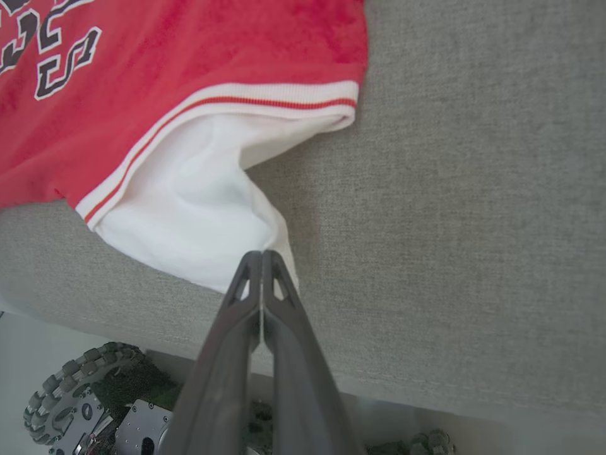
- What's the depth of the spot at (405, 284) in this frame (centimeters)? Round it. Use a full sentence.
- The z-distance from the camera to the spot at (405, 284) is 13 centimeters.
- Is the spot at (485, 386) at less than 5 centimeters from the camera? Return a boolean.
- False
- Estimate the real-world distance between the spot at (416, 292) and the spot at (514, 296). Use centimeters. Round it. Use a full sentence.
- The actual distance between the spot at (416, 292) and the spot at (514, 296) is close to 3 centimeters.
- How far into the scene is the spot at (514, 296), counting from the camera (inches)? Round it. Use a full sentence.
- The spot at (514, 296) has a depth from the camera of 5 inches.
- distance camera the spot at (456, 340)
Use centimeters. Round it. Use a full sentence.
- The z-distance from the camera to the spot at (456, 340) is 13 centimeters.
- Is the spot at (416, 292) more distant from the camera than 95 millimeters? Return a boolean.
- True
